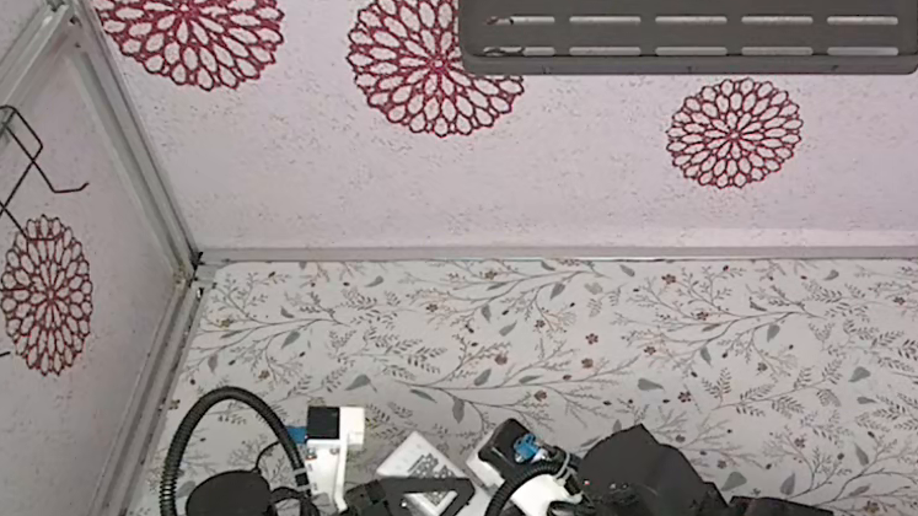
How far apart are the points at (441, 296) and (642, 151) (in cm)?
31.9
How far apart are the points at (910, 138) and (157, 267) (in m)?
1.003
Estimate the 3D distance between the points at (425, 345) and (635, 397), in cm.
26.9
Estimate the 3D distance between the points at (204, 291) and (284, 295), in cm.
12.3
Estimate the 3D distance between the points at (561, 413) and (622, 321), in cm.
16.3
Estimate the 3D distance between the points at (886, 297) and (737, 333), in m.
0.210
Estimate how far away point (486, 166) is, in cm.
117.3
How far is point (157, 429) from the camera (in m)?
1.081
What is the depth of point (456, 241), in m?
1.268
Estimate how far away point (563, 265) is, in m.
1.232
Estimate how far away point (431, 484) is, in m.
0.743
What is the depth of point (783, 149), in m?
1.172
